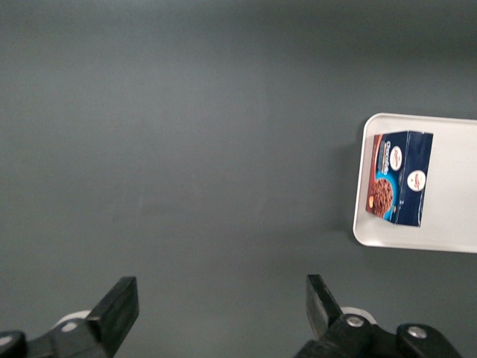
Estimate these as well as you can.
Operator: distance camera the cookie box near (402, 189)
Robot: 46.3 centimeters, roughly.
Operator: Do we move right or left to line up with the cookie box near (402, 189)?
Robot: The cookie box near (402, 189)? right.
